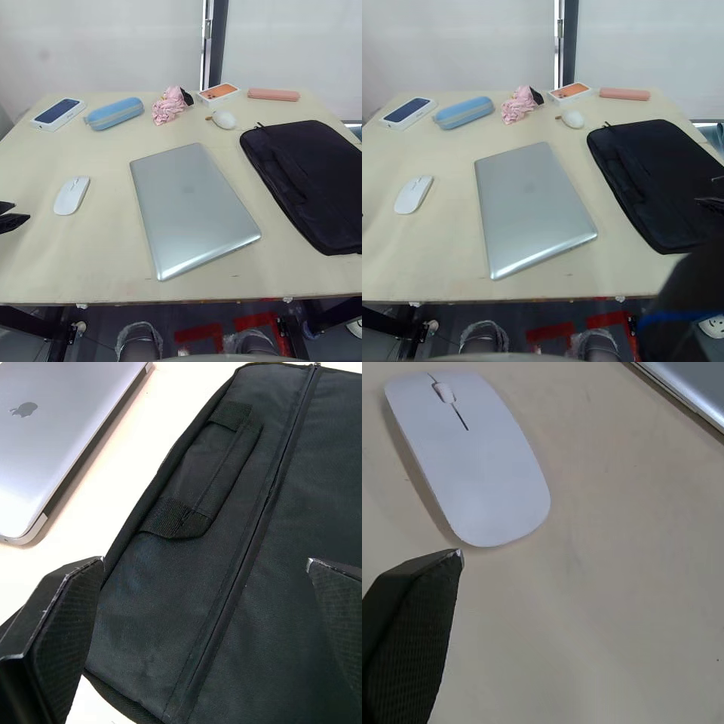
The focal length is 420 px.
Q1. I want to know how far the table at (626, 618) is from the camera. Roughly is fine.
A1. About 7 inches.

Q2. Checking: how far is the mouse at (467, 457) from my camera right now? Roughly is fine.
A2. About 8 inches.

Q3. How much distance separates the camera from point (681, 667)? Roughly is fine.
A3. About 7 inches.

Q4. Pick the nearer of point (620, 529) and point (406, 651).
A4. Point (406, 651).

